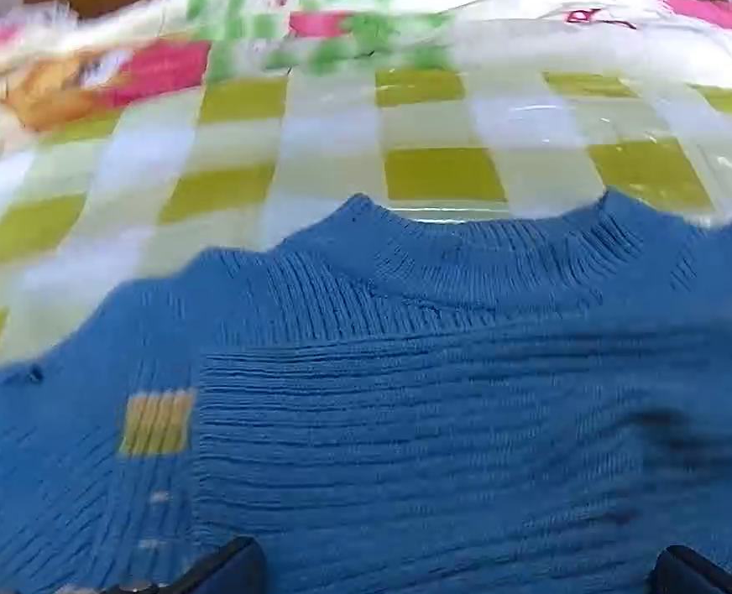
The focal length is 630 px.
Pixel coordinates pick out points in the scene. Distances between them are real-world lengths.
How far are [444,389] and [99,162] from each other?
28.5 centimetres

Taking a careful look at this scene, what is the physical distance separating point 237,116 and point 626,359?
28.8cm

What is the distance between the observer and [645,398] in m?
0.164

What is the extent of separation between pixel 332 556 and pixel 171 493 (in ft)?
0.161

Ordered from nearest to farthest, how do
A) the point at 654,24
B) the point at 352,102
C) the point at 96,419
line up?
the point at 96,419, the point at 352,102, the point at 654,24

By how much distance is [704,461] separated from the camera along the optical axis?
149 millimetres

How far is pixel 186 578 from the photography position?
0.355ft

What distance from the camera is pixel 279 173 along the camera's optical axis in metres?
0.320

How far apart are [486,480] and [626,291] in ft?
0.381

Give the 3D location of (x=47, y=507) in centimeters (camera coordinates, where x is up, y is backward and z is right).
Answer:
(-5.3, -15.0, -9.0)

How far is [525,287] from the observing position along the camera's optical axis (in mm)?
230

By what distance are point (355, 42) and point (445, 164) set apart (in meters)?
0.181

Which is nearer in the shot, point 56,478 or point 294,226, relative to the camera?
point 56,478

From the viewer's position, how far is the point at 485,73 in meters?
0.404

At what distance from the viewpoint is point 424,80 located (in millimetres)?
399

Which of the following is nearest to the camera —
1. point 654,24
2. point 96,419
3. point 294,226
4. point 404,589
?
point 404,589

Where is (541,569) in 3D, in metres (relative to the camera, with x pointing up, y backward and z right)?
(-0.062, -0.129, 0.039)

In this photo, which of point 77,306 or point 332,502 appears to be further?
point 77,306

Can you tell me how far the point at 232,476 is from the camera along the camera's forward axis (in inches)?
5.97

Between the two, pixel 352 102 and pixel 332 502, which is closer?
pixel 332 502

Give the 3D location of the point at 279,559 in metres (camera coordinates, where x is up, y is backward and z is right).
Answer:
(-0.060, -0.137, -0.022)

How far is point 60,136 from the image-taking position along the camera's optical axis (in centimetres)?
38.8
